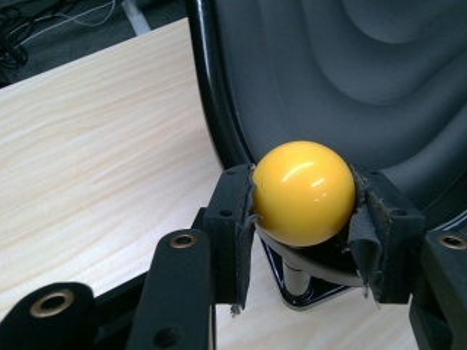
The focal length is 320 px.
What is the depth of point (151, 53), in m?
0.353
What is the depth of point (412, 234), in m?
0.075
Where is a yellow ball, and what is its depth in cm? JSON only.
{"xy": [304, 193], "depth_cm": 9.3}
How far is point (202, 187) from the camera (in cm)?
25.5
